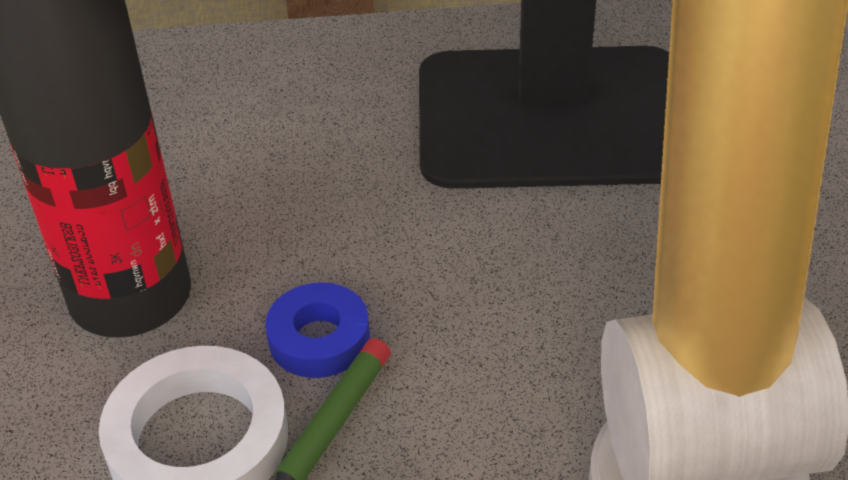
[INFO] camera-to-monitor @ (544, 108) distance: 98.6cm
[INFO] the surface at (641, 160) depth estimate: 93.8cm
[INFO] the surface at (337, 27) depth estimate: 109.3cm
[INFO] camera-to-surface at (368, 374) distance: 78.8cm
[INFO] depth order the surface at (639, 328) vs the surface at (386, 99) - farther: The surface at (386, 99)
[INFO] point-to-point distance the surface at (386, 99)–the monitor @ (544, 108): 13.3cm
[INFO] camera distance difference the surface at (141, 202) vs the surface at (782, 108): 25.0cm
